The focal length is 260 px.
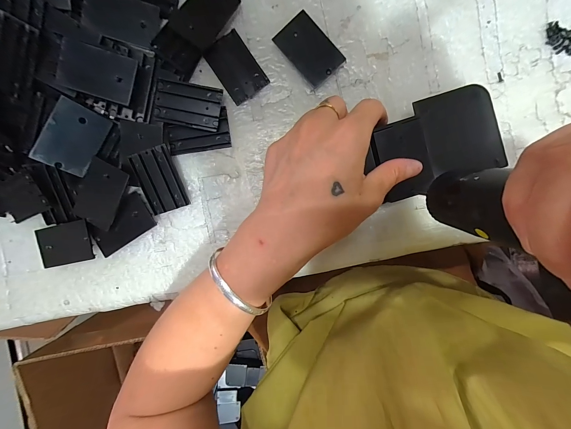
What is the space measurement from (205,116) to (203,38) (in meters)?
0.065

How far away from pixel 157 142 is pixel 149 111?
2.7 cm

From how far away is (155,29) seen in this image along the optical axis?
0.221m

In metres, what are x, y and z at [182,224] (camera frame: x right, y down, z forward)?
(-0.094, 0.009, 0.239)

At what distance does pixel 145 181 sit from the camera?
0.222 m

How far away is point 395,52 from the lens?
22.6cm

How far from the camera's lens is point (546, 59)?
0.222 meters

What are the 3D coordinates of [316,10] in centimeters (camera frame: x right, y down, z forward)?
(2.7, -17.6, 22.4)

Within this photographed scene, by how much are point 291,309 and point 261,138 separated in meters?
0.235

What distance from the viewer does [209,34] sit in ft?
0.724

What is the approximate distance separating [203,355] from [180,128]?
0.602ft

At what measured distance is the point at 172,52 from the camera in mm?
216

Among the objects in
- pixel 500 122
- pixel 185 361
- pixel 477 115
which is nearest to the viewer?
pixel 185 361

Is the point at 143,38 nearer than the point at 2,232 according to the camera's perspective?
Yes

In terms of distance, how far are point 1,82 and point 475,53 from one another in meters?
0.389

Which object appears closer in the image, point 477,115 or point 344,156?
point 344,156

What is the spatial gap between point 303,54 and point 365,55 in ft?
0.177

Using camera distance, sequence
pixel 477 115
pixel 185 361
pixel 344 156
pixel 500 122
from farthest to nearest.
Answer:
pixel 500 122 → pixel 477 115 → pixel 185 361 → pixel 344 156

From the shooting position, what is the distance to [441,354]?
0.166m

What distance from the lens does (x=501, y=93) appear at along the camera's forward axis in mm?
225

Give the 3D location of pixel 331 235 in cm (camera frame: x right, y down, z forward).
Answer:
(2.8, 1.3, 16.0)

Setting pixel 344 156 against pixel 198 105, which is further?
pixel 198 105

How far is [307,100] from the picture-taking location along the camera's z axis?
0.753 ft
